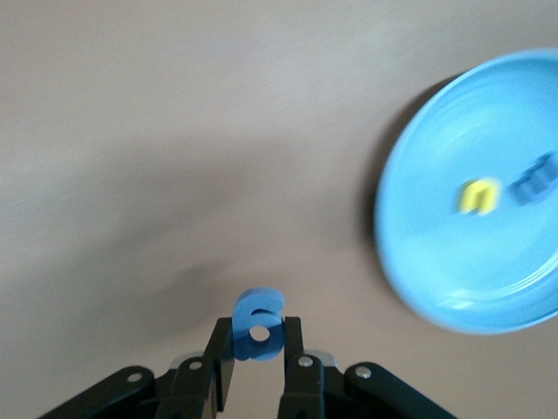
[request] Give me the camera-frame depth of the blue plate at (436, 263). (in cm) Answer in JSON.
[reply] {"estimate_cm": 25.7}
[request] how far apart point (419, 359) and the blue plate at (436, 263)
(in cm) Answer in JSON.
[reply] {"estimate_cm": 8.8}
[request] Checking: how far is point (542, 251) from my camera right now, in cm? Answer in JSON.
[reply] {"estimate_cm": 26.3}
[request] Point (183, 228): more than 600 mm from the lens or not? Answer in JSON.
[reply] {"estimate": false}
